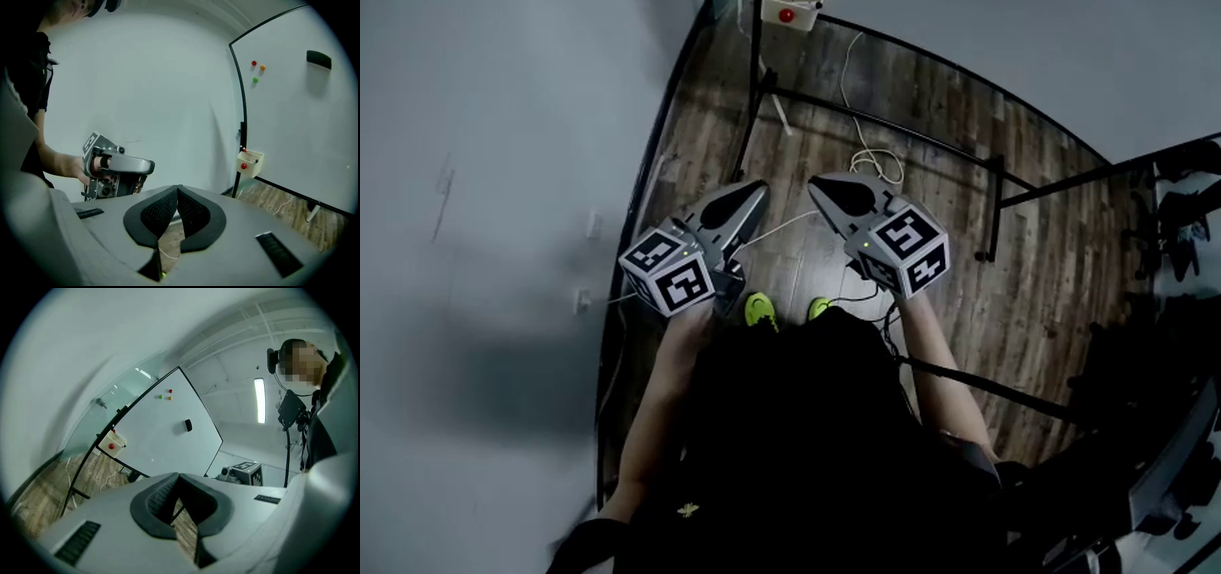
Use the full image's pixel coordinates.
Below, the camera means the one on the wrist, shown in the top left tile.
[request] I want to know how far pixel (253, 176) is from the camera.
[reply] 0.321 meters
[request] What is the distance between the camera and pixel (225, 94)?
[reply] 0.932 meters
[request] How much farther from the camera is pixel (128, 114) than pixel (252, 171)?
[reply] 0.266 meters
[request] For this image, determine the depth of pixel (175, 168).
[reply] 0.784 meters
[request] I want to know how far pixel (243, 126) is from the camera.
[reply] 0.431 meters
[request] In the actual world, pixel (225, 94) is how far from pixel (243, 157)?
[reply] 0.902 meters
[request] distance from camera to pixel (243, 157)?
[reply] 0.413 meters
